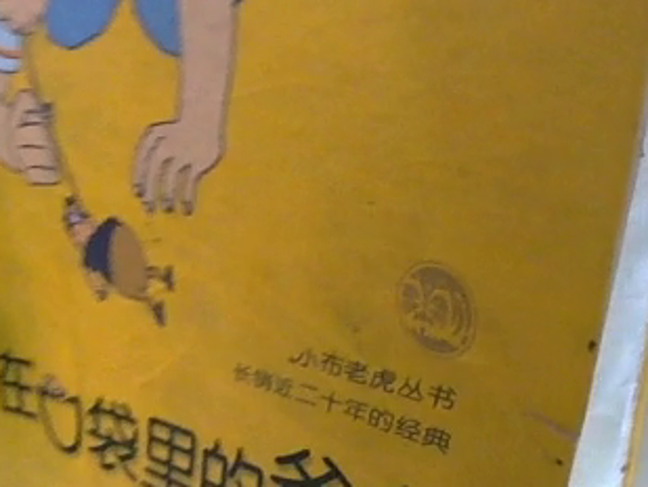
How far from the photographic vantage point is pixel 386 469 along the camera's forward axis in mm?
96

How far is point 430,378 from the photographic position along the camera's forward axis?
0.090 m

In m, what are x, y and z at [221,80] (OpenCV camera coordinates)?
(-0.012, -0.019, 0.099)

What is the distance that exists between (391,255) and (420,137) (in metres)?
0.013

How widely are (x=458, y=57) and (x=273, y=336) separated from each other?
0.040 meters

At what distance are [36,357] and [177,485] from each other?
36 mm

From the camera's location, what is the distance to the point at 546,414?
85 millimetres

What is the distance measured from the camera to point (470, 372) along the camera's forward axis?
3.46 inches

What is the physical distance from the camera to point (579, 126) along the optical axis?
0.254 feet

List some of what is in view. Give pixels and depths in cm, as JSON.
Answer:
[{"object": "cover", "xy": [330, 210], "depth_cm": 9.3}]

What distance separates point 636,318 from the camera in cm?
10.3

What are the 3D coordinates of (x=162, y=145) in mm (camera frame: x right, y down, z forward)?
(-21, -13, 107)

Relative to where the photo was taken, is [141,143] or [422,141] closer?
[422,141]

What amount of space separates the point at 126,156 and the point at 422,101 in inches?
1.79

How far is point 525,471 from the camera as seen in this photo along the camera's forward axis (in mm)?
87

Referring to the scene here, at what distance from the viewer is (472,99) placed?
0.082 meters

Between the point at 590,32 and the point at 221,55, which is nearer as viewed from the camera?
the point at 590,32
